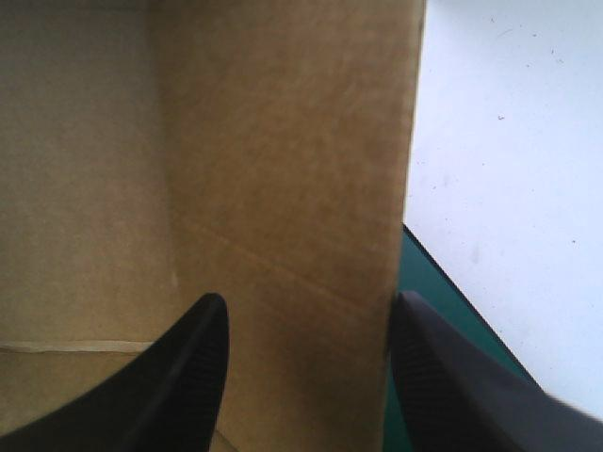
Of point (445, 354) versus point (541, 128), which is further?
point (541, 128)

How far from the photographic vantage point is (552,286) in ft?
0.905

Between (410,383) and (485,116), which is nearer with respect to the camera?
(410,383)

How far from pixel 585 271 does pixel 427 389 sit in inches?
9.02

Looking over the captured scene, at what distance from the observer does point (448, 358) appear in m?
0.087

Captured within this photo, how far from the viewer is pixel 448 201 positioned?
27.9 cm

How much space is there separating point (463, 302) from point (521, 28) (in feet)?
0.526

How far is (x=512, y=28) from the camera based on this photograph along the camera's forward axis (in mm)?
270

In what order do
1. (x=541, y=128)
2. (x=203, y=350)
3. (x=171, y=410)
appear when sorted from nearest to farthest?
(x=171, y=410)
(x=203, y=350)
(x=541, y=128)

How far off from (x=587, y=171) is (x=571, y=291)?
0.070m

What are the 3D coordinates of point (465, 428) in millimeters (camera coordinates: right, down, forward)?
(25, 34, 72)

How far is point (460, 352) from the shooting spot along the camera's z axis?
0.088 metres

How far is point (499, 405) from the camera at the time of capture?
7.1cm

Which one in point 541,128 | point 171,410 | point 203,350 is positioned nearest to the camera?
point 171,410

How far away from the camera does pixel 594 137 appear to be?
0.875 feet

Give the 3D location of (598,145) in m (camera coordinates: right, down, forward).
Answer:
(0.170, -0.033, 0.268)

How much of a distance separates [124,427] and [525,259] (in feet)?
0.863

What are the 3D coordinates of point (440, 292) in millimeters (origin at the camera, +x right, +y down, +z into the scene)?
(77, 49, 259)

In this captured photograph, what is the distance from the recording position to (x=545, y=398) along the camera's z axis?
0.074m

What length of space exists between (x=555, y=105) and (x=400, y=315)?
21.9 centimetres

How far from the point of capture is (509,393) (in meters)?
0.075

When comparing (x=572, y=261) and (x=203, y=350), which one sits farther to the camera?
(x=572, y=261)

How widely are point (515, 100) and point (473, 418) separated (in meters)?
0.246
